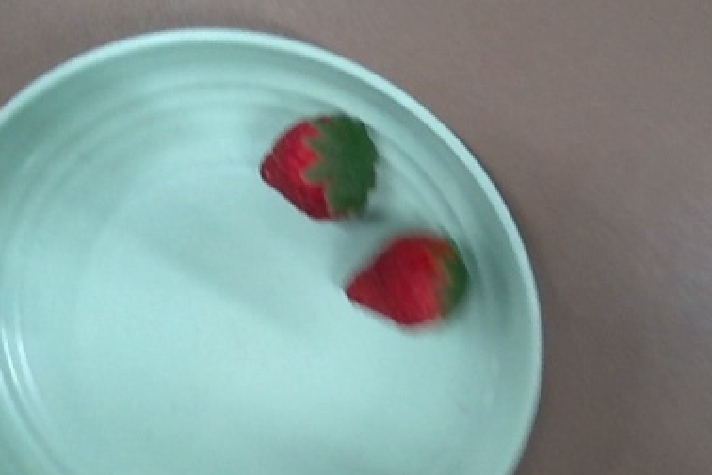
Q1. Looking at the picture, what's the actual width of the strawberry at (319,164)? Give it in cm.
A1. 2.9 cm

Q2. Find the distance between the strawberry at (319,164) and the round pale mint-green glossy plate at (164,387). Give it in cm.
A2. 10.1 cm

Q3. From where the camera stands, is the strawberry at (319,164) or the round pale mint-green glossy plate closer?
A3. the strawberry

